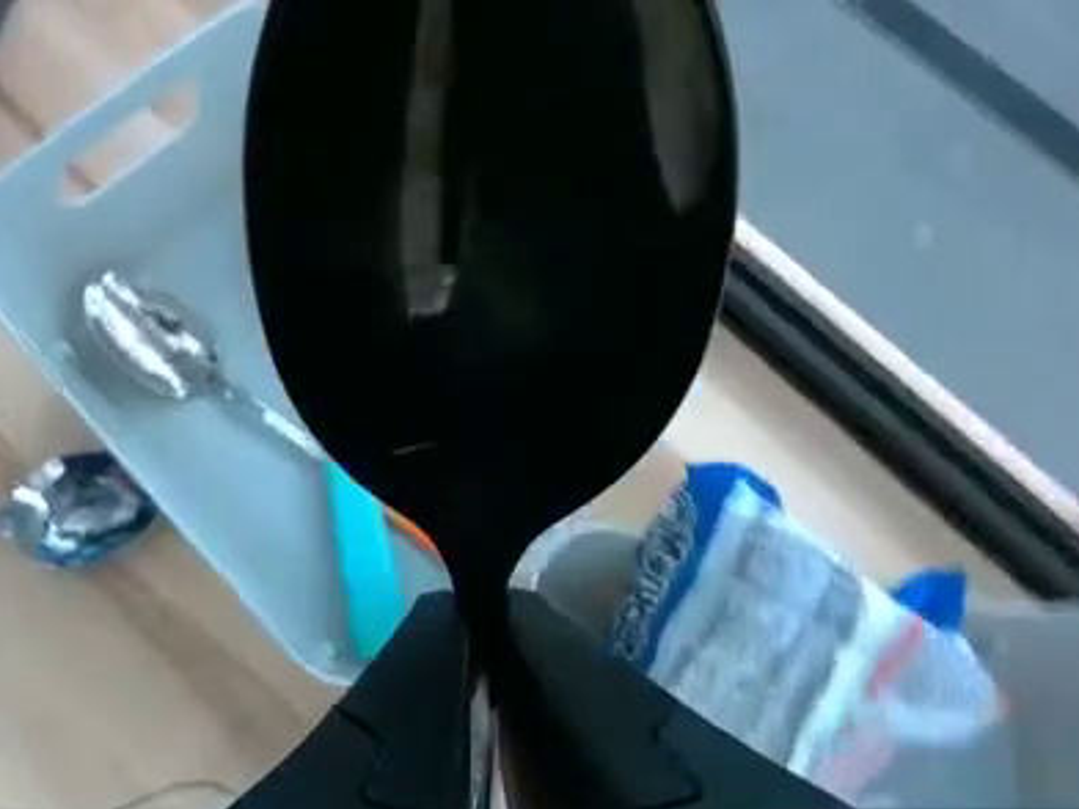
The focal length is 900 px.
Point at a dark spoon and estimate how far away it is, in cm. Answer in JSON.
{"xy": [483, 249], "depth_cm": 8.5}
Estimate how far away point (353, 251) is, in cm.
8.5
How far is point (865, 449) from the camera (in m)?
0.34
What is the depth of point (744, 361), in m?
0.35
